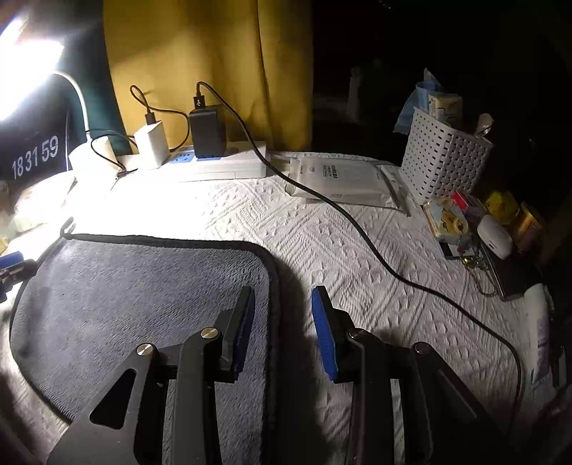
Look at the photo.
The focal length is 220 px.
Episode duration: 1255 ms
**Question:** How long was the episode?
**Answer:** The episode lasted 1255 ms.

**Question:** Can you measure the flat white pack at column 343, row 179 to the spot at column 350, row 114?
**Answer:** roughly 13.0 cm

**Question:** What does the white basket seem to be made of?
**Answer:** Perforated plastic

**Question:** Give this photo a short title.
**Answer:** Cluttered desk with gripper jaws

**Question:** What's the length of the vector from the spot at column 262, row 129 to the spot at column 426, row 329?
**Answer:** roughly 30.4 cm

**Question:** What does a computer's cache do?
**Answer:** It keeps frequently used data close at hand so it can be accessed faster.

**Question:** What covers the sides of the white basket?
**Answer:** Its sides are covered in a pattern of small holes.

